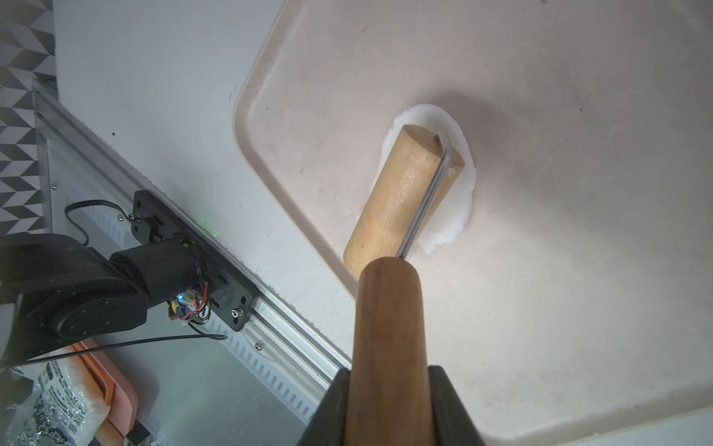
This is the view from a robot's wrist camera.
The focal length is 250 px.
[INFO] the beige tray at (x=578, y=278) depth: 175 mm
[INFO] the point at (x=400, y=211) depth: 147 mm
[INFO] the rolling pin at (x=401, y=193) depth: 144 mm
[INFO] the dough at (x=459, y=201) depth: 188 mm
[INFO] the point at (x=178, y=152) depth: 288 mm
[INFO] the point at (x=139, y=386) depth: 483 mm
